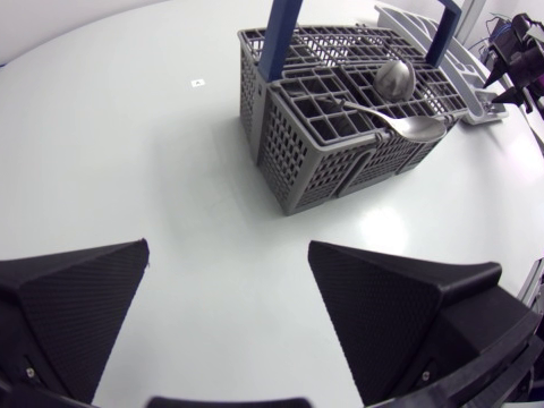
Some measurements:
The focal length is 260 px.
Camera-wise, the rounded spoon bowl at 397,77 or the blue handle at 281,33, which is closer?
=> blue handle
